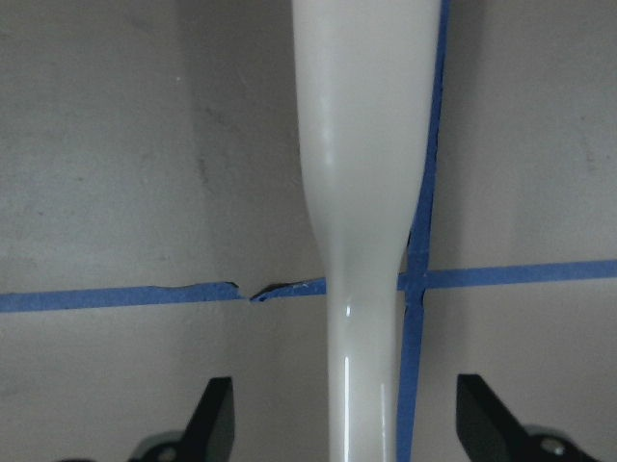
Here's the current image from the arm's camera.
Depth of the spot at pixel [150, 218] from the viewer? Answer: Roughly 192 mm
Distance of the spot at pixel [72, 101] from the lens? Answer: Roughly 170 mm
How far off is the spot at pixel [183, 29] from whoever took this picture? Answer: Roughly 162 mm
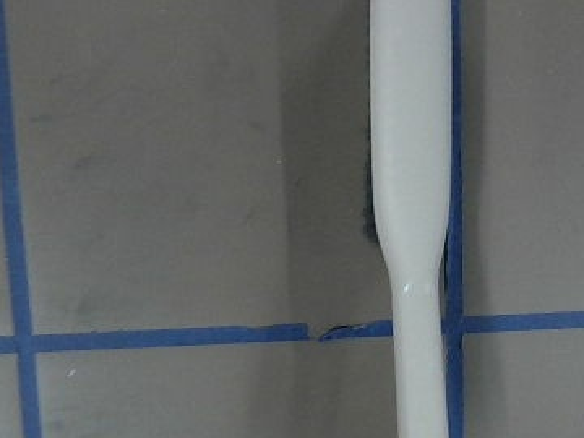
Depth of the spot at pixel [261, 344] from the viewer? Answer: Roughly 418 mm
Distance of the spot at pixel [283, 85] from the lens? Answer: Roughly 411 mm
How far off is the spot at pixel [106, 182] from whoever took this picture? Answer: Roughly 409 mm
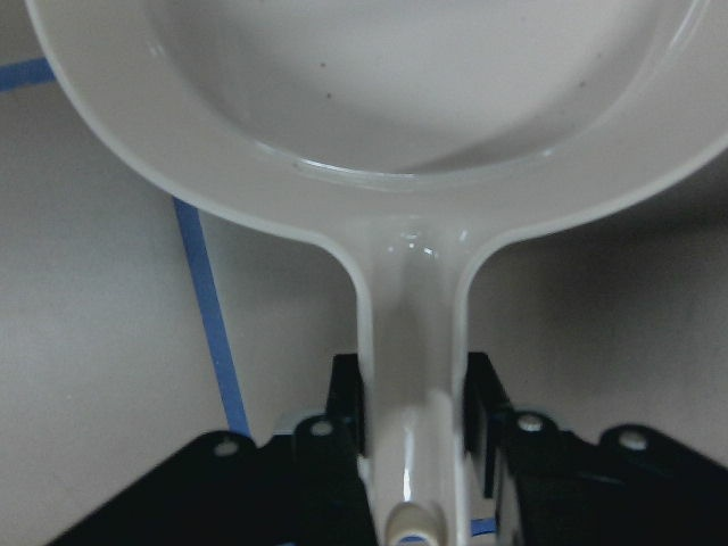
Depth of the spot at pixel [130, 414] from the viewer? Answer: Roughly 251 mm
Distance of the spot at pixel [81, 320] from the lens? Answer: Roughly 245 mm
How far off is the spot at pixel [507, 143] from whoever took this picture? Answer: Roughly 176 mm
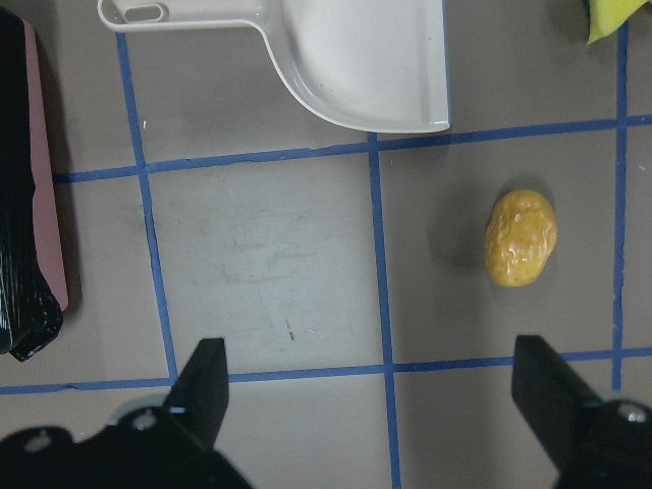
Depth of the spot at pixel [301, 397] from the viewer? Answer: Roughly 501 mm
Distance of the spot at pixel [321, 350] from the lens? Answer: Roughly 497 mm
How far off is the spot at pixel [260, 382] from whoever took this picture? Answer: Roughly 503 mm
